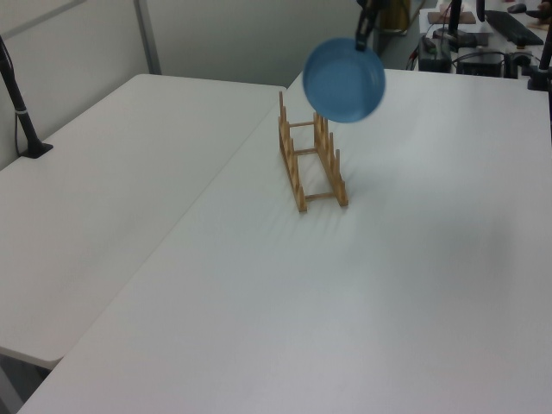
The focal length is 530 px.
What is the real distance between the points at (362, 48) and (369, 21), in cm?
9.7
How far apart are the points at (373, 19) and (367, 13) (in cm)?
3.4
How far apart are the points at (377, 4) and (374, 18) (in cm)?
4.7
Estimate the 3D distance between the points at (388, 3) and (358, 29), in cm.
7.8
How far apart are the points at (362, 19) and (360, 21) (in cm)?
3.5
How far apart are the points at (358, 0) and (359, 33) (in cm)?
6.4
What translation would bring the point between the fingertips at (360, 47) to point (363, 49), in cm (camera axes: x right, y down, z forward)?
0.4, 0.7, -1.0
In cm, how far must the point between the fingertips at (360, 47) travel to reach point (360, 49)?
1.8
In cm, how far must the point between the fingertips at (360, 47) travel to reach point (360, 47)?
1.9
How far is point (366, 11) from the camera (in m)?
1.088
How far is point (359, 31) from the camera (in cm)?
110.5
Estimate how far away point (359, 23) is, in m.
1.140
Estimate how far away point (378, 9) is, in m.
1.079
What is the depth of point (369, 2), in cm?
106.8
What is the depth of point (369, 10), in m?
1.083
